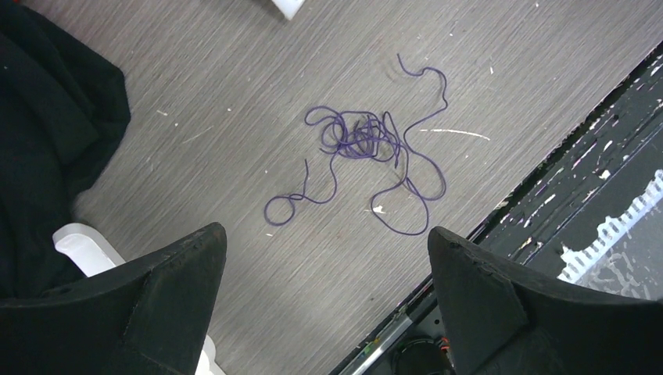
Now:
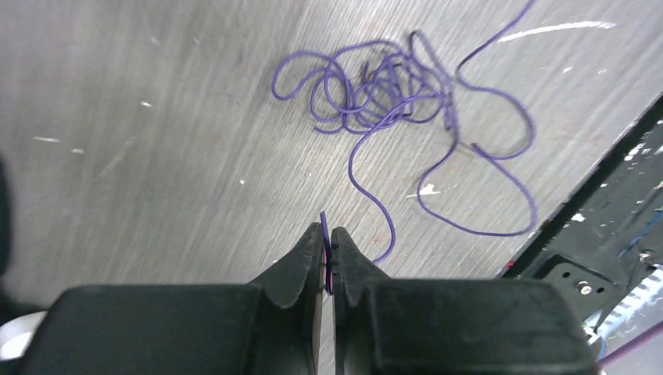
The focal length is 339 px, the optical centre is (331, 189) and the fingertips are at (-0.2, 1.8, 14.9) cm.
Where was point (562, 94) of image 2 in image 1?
[464, 170]
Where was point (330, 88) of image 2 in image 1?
[335, 129]
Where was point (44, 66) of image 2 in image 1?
[185, 75]
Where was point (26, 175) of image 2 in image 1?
[138, 130]
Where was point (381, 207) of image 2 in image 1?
[347, 212]
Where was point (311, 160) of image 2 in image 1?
[312, 169]
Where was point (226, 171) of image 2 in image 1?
[259, 162]
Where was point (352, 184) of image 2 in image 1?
[333, 192]
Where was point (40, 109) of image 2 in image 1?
[170, 96]
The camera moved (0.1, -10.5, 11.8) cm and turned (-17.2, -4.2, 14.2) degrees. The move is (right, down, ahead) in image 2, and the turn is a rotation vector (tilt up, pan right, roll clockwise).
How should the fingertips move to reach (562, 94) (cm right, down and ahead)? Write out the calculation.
Same point in image 1: (464, 170)
Lens distortion: small
With the camera's turn undone = (464, 170) rotated by (17.2, 4.2, -14.2) degrees = (483, 21)
Disparity in x = 483 - 562 = -79 px
Pixels from centre = 483 - 331 = 152 px
Depth = (focal length * move right - pixels from centre * move ahead) / disparity = (339 * 0.1 - 152 * 11.8) / (-79) = (33.9 - 1793.6) / (-79) = -1759.7 / (-79) = 22.3 cm
Right of the camera ≈ 15.4 cm
Down from the camera ≈ -6.4 cm
Offset = (right, down, depth) - fingertips = (15.4, -6.4, 22.3) - (-0.2, 1.8, 14.9) = (15.6, -8.2, 7.4) cm
Would closing now pinch that exact spot? no
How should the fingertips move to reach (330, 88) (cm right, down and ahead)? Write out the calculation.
Same point in image 1: (335, 129)
Lens distortion: small
With the camera's turn undone = (335, 129) rotated by (17.2, 4.2, -14.2) degrees = (332, 13)
Disparity in y = 13 - 88 = -75 px
Pixels from centre = 13 - 189 = -176 px
Depth = (focal length * move down - pixels from centre * move ahead) / disparity = (339 * (-10.5) - (-176) * 11.8) / (-75) = (-3559.5 - (-2076.8)) / (-75) = -1482.7 / (-75) = 19.8 cm
Right of the camera = (x - centre x) * depth / focal length = (330 - 331) * 19.8 / 339 = -0.1 cm
Down from the camera = (y - centre y) * depth / focal length = (88 - 189) * 19.8 / 339 = -5.9 cm
Offset = (right, down, depth) - fingertips = (-0.1, -5.9, 19.8) - (-0.2, 1.8, 14.9) = (0.1, -7.7, 4.9) cm
Would closing now pinch that exact spot? no
